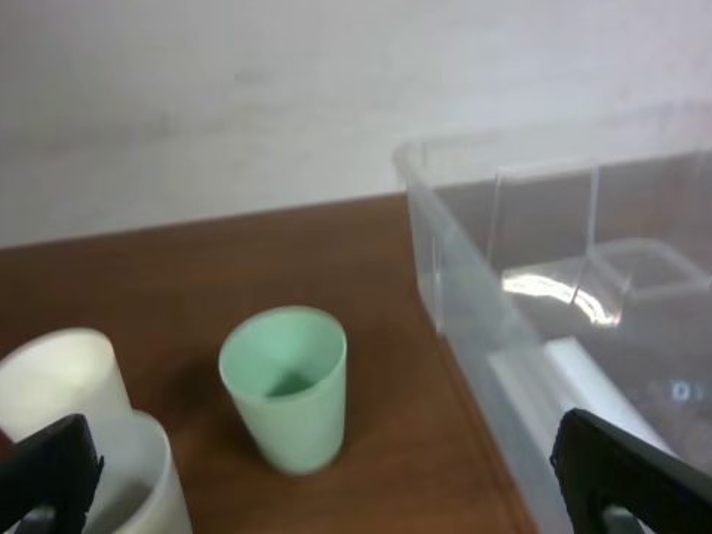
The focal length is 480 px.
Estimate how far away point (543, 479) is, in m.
0.276
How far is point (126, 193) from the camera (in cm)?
62.2
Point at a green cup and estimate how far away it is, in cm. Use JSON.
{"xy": [281, 362], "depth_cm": 33.5}
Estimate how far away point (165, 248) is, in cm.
59.0
